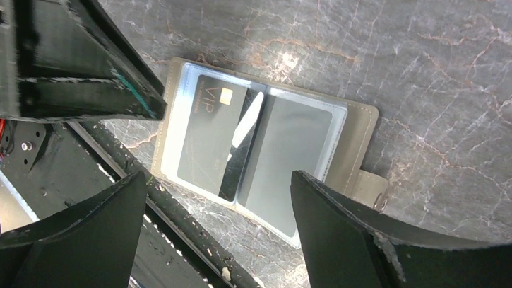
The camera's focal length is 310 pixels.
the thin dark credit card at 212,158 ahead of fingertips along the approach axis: 58 millimeters
